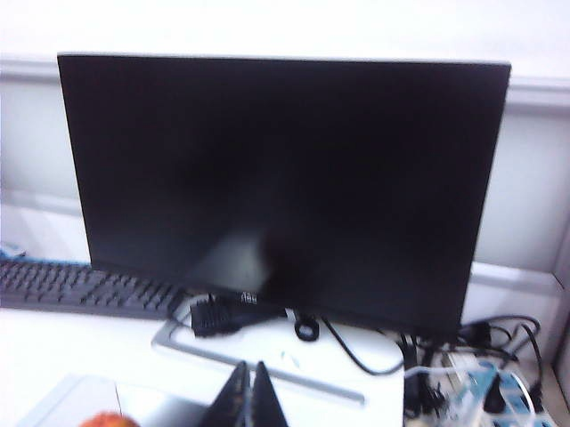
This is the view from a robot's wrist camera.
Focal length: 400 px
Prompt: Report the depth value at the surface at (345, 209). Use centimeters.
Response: 47.2 cm

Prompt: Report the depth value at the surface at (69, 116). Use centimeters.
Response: 54.8 cm

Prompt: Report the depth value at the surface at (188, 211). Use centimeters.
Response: 54.3 cm

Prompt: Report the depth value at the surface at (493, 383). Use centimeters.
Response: 54.1 cm

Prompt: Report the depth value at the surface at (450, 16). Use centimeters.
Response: 55.2 cm

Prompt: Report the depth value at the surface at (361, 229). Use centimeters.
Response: 47.6 cm

